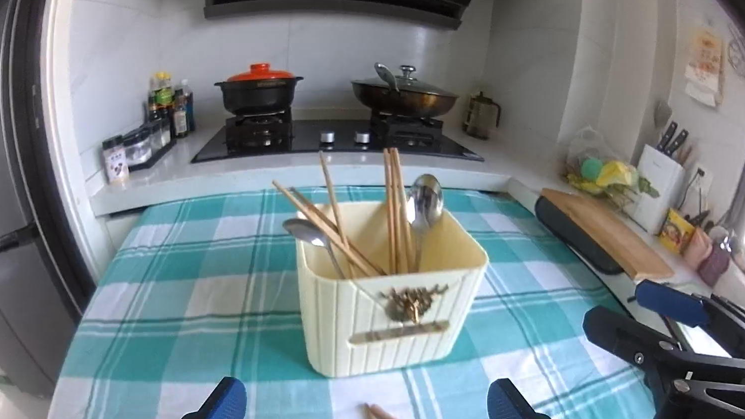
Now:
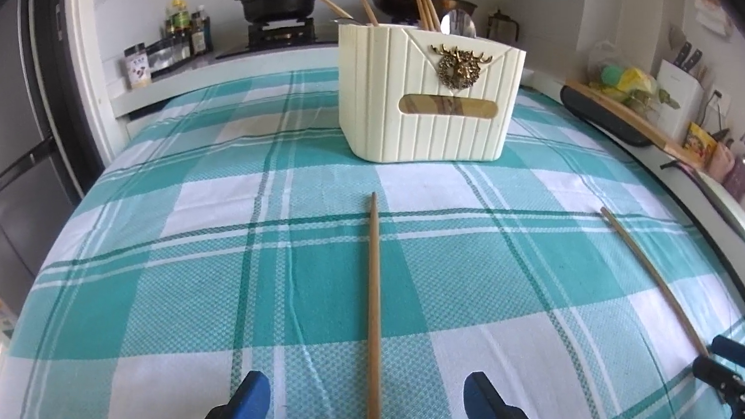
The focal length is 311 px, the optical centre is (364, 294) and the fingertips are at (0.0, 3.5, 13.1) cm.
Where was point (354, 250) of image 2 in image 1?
out of view
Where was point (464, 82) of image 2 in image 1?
[415, 315]
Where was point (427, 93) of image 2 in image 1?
[376, 329]
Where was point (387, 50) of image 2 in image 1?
[335, 300]
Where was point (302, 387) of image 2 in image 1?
out of view
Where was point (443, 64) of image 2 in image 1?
[393, 305]
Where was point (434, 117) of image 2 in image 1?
[384, 342]
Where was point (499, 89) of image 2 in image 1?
[452, 309]
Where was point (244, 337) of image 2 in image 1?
out of view
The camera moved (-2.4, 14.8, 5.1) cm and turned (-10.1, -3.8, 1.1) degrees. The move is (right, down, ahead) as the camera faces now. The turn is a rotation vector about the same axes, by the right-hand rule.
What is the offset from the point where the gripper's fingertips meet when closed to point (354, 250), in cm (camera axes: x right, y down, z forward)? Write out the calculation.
Match in image 1: out of view, so can't triangulate
Depth by eye ~ 19.2 cm
Right of the camera = (x - centre x) * depth / focal length = (354 - 364) * 19.2 / 311 = -0.6 cm
Down from the camera = (y - centre y) * depth / focal length = (250 - 294) * 19.2 / 311 = -2.7 cm
From the fingertips = (right, down, depth) - fingertips = (-0.6, -2.7, 19.2) - (0.0, 3.5, 13.1) = (-0.6, -6.2, 6.1) cm
Would the fingertips close on that exact spot? no
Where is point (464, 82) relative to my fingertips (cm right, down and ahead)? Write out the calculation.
Match in image 1: (415, 315)
Lens distortion: too large to triangulate
Depth by eye ~ 20.5 cm
Right of the camera ~ 8.4 cm
Down from the camera ~ -17.7 cm
From the fingertips = (right, down, depth) - fingertips = (8.4, -17.7, 20.5) - (0.0, 3.5, 13.1) = (8.4, -21.2, 7.4) cm
Would the fingertips close on that exact spot? no
